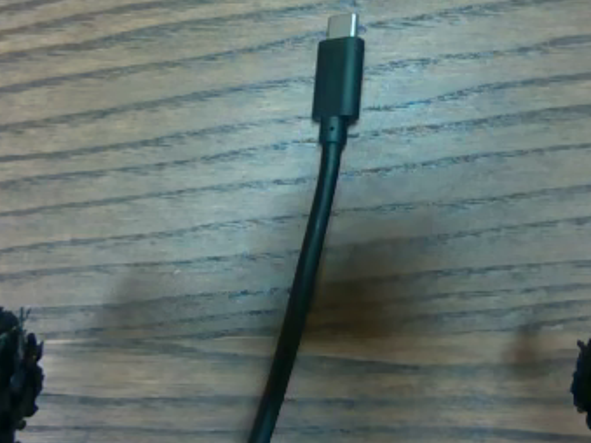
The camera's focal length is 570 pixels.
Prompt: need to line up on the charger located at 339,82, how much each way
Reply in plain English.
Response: 0.004 metres to the right and 0.026 metres up to line up with the charger located at 339,82.

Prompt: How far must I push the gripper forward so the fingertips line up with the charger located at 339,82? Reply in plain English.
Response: Looks like 0.060 metres.

